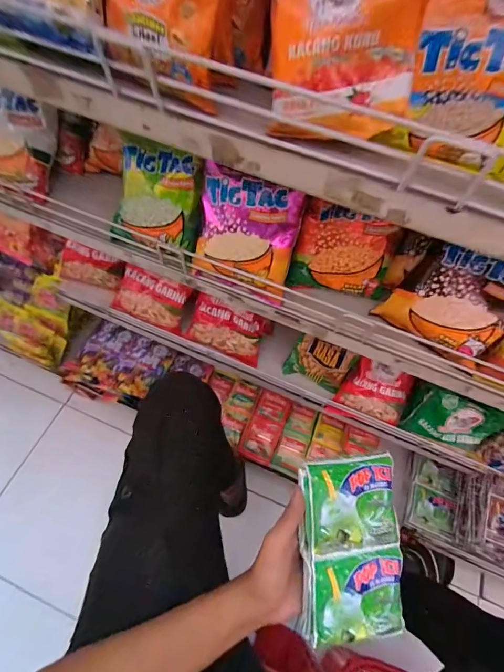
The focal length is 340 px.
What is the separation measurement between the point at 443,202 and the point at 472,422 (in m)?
0.420

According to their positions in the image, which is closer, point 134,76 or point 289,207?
point 134,76

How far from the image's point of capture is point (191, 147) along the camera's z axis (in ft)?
0.906

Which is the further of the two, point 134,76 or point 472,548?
point 472,548

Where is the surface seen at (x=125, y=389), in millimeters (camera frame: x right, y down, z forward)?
(-287, 121, 774)

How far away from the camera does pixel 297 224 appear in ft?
1.237

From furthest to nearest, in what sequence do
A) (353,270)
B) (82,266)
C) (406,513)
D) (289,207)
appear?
(406,513)
(82,266)
(353,270)
(289,207)

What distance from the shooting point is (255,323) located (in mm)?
607

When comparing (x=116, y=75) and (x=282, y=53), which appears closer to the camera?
(x=282, y=53)

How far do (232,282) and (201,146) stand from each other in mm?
175

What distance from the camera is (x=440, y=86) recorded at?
0.219 m

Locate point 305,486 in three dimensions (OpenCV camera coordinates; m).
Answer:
(0.051, 0.144, 0.326)

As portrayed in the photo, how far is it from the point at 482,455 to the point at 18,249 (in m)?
0.919

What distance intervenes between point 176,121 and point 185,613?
1.421 ft

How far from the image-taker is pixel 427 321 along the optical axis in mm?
377

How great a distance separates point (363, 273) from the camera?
0.398 metres

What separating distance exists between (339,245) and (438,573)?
0.838m

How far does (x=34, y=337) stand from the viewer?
0.811 metres

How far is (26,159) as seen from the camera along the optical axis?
1.461 feet

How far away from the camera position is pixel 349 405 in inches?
23.18

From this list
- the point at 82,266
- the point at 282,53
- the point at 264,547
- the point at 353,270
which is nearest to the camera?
the point at 282,53

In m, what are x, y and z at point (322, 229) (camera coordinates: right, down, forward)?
(0.078, -0.118, 0.376)

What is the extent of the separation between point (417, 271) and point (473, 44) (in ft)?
0.729
